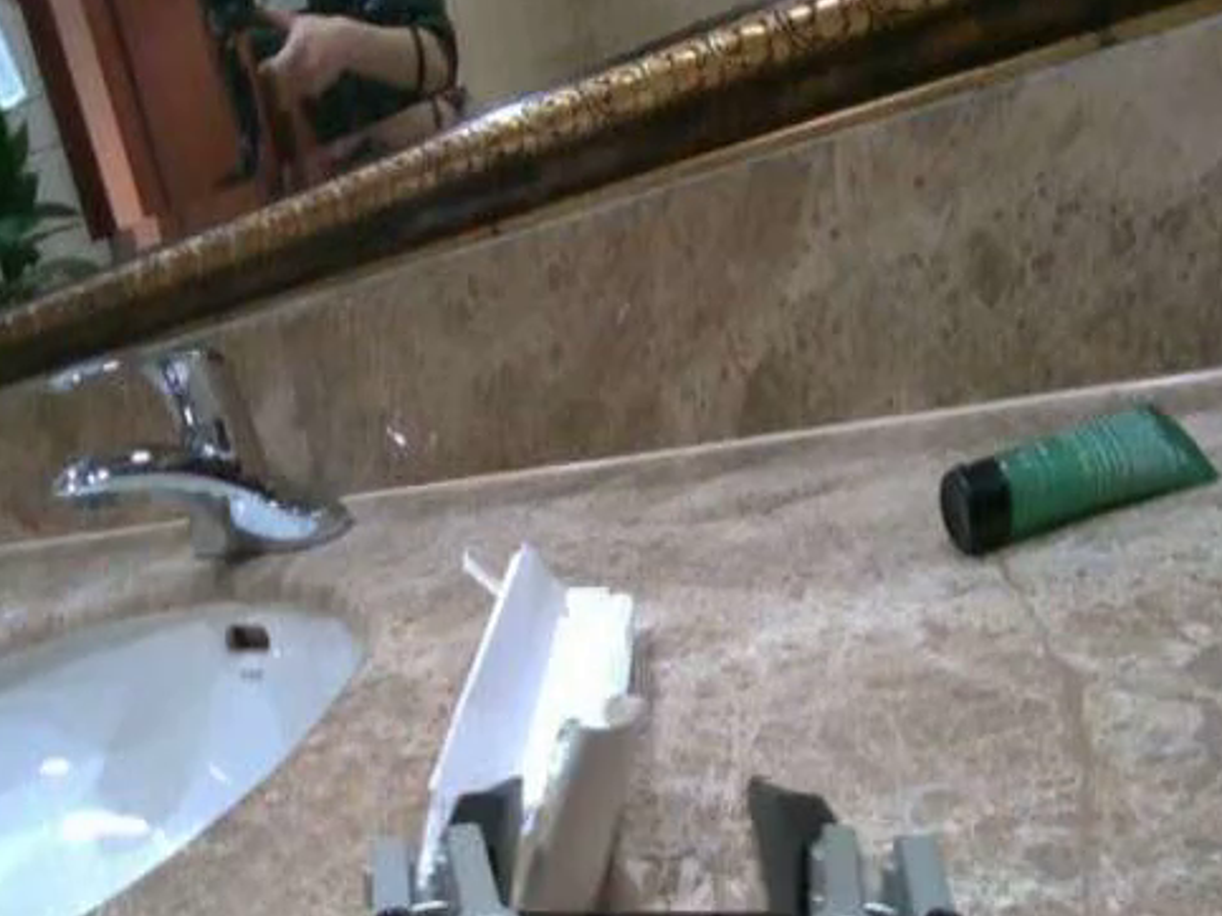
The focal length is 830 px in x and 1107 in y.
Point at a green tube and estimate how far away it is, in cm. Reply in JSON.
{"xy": [1076, 474], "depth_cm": 31.1}
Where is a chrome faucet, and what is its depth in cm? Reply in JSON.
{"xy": [201, 456], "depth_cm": 56.1}
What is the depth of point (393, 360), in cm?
60.3
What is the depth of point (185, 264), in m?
0.648
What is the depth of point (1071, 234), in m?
0.405
